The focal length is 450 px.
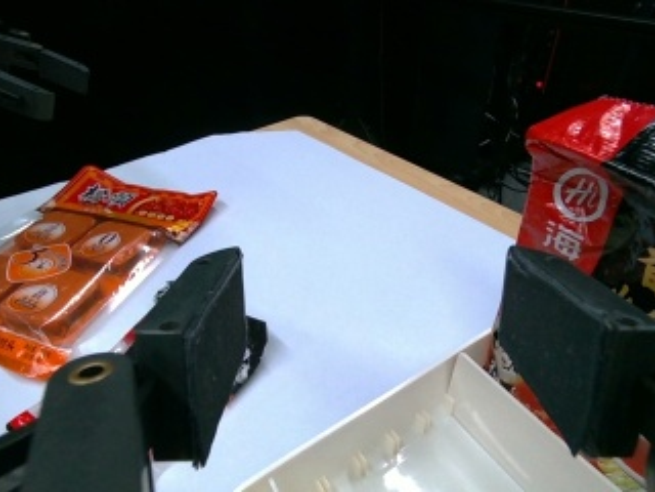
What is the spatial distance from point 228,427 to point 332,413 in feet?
0.231

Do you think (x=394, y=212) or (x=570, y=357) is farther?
(x=394, y=212)

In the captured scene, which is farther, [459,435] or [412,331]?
[412,331]

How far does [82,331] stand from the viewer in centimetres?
36.6

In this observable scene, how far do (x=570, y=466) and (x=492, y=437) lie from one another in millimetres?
51

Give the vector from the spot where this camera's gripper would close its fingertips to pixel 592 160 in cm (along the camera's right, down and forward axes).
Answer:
(9.8, -4.1, 6.7)

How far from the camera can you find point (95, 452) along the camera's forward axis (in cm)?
5.0

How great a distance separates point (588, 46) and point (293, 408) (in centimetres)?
185.7

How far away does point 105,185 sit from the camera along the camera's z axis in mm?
541

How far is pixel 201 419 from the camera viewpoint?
72 millimetres

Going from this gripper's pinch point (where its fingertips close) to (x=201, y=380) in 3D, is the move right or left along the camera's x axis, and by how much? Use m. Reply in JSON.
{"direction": "left", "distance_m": 0.031}

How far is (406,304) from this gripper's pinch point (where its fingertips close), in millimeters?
283

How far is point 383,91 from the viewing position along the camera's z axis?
1625 mm

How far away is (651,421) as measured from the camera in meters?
0.066

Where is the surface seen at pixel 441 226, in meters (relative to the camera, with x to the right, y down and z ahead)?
(0.122, -0.021, 0.477)

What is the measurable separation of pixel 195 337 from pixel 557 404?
0.064m

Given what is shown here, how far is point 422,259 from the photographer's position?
433mm

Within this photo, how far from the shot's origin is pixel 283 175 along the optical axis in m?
0.573

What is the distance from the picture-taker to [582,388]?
0.072 metres

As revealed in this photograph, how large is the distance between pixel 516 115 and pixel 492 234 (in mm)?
1645

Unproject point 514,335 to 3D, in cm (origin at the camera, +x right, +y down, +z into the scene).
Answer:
(4.0, 1.9, 9.4)

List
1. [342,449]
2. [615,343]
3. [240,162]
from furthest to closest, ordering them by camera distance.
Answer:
[240,162], [342,449], [615,343]

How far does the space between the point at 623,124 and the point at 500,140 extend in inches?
71.31

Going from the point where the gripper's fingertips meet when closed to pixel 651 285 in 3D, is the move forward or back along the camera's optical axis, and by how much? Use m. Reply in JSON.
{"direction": "forward", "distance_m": 0.067}

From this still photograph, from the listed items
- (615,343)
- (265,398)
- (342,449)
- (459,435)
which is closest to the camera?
(615,343)

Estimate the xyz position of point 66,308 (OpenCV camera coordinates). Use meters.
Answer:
(-0.212, 0.051, 0.362)

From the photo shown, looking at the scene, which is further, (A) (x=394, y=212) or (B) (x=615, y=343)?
(A) (x=394, y=212)
